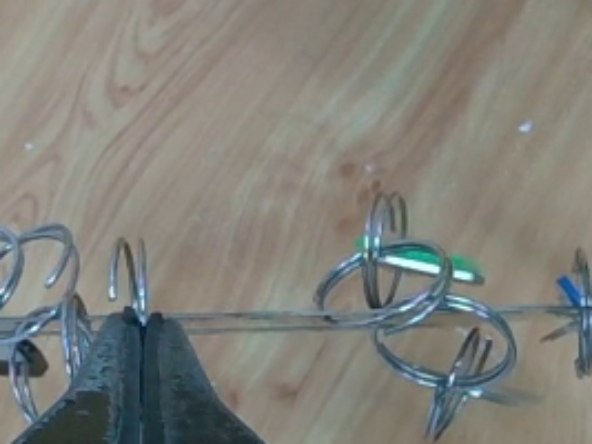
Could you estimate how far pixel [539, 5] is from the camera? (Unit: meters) 0.324 meters
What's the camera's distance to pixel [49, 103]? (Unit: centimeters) 37.0 centimeters
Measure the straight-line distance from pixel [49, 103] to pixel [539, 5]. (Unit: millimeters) 182 millimeters
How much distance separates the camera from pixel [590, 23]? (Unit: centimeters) 31.9 centimeters
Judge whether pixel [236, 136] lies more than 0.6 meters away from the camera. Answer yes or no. no
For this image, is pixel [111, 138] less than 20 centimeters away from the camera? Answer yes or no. no
